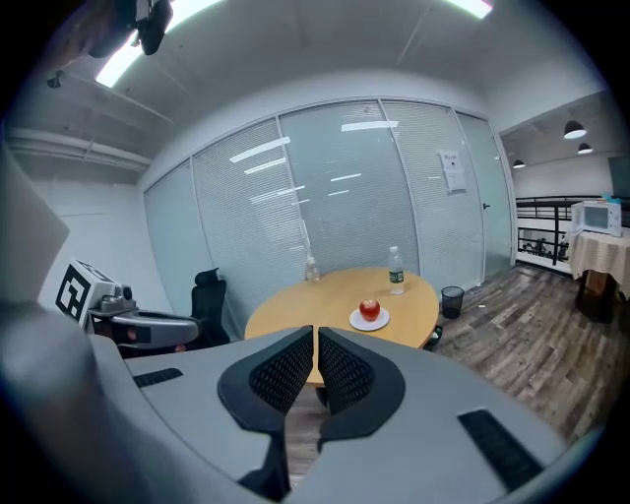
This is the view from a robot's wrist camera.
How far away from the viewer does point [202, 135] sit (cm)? 118.8 cm
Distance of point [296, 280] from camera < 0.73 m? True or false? False
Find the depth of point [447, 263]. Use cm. 134.9 cm
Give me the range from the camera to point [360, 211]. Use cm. 129.6 cm
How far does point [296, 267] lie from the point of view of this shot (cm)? 137.6 cm
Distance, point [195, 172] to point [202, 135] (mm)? 467 mm
